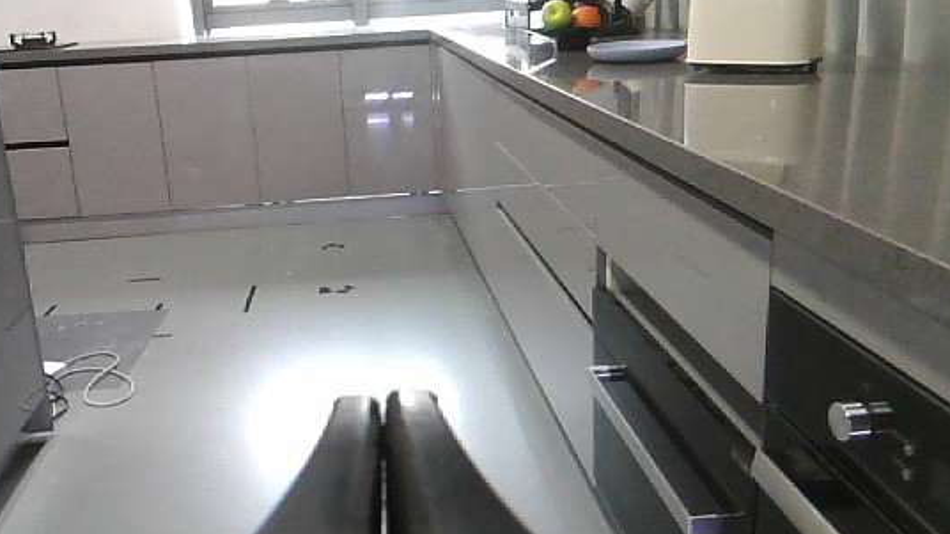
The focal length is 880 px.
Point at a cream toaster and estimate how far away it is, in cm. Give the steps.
Pixel: (755, 20)
Edge pixels: (688, 21), (823, 21)
Span in pixels = 823 − 688 = 135 px
Physical span ≈ 22.4 cm
Distance from the camera = focal length × physical span ÷ span in pixels = 880 × 22.4 ÷ 135 = 146.0 cm
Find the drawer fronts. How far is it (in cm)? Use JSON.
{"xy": [649, 430], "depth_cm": 123.7}
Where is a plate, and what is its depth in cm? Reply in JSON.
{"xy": [635, 50], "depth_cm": 183.4}
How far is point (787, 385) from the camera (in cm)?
83.2
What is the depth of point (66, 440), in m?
2.10
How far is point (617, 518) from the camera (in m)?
1.50
